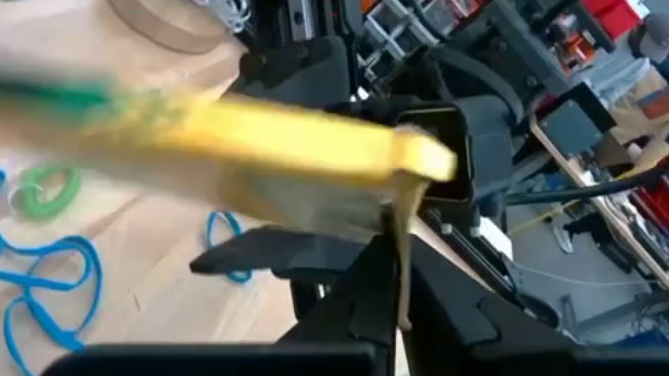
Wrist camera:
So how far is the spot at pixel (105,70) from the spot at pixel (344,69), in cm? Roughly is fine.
~33 cm
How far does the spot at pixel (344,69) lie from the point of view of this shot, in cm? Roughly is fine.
Roughly 20 cm from the viewpoint.
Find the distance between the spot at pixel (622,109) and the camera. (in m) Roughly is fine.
I'd estimate 2.21 m.
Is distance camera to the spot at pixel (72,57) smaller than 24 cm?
no
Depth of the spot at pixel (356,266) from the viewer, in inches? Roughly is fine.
It's roughly 3 in from the lens.
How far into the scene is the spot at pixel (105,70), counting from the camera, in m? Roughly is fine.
The camera is 0.43 m from the spot at pixel (105,70).
